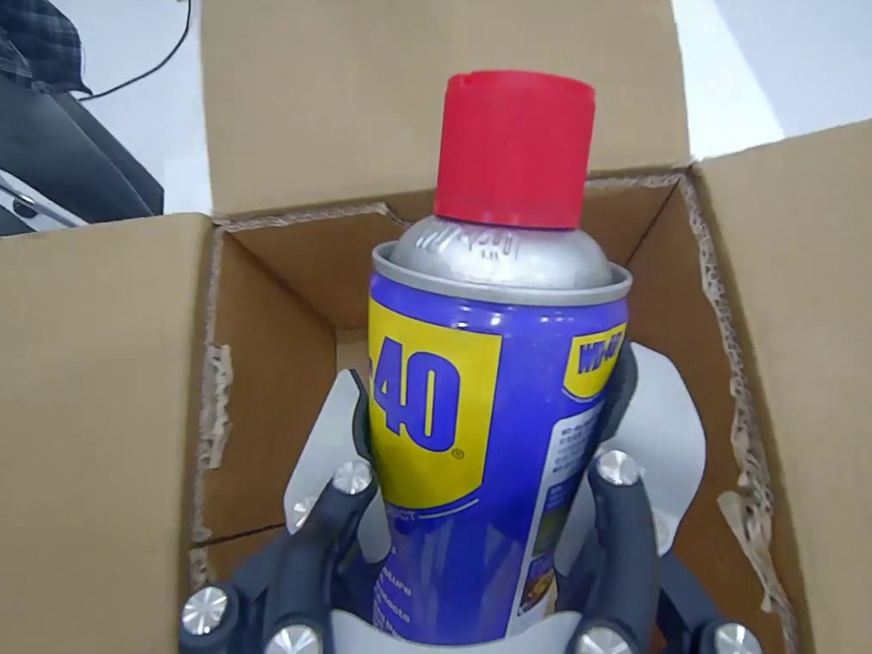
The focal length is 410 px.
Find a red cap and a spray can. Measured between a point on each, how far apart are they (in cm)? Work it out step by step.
Red cap: pixel (518, 133), depth: about 8.4 cm
Spray can: pixel (499, 313), depth: about 8.6 cm
Gap in the image plane: about 3.8 cm
Depth gap = 8.6 - 8.4 = 0.2 cm
Distance = sqrt(gap in the image plane^2 + depth gap^2) = sqrt(3.8^2 + 0.2^2) = 3.8 cm
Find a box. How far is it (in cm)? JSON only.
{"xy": [839, 303], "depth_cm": 14.6}
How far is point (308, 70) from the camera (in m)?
0.19
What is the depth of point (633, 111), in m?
0.18
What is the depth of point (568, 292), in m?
0.09
